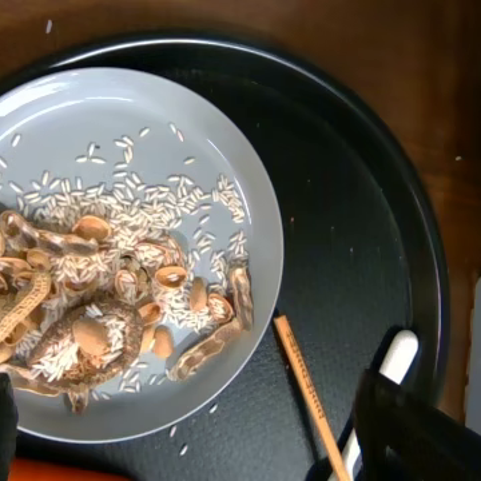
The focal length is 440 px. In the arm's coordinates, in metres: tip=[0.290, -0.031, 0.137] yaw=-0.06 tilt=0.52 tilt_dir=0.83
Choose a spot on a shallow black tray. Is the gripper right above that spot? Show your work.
Shallow black tray: pixel (364, 279)
Going straight down, the gripper lands at: (109, 307)
Error right in the image ≈ 0.181 m
Error up in the image ≈ -0.001 m
Image right, in the arm's axes = (cos(yaw), sin(yaw)) = (cos(-0.06), sin(-0.06)) = (0.998, -0.060)
Image up, in the arm's axes = (-sin(yaw), cos(yaw)) = (0.060, 0.998)
Move = error right × image right + error up × image up = 0.181 × (0.998, -0.060) + (-0.001) × (0.060, 0.998) = (0.181, -0.012) m
Goal = tip + move = (0.290, -0.031) + (0.181, -0.012) = (0.471, -0.043) m
Distance to move = √(0.181² + (-0.012)²) = 0.181 m
Lined up (within 0.02 m)? 0.181 ≥ 0.02, so no
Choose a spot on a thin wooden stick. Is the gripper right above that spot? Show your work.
Thin wooden stick: pixel (289, 342)
Going straight down, the gripper lands at: (109, 307)
Error right in the image ≈ 0.119 m
Error up in the image ≈ -0.038 m
Image right, in the arm's axes = (cos(yaw), sin(yaw)) = (cos(-0.06), sin(-0.06)) = (0.998, -0.060)
Image up, in the arm's axes = (-sin(yaw), cos(yaw)) = (0.060, 0.998)
Move = error right × image right + error up × image up = 0.119 × (0.998, -0.060) + (-0.038) × (0.060, 0.998) = (0.116, -0.045) m
Goal = tip + move = (0.290, -0.031) + (0.116, -0.045) = (0.406, -0.076) m
Distance to move = √(0.116² + (-0.045)²) = 0.124 m
Lined up (within 0.02 m)? 0.124 ≥ 0.02, so no
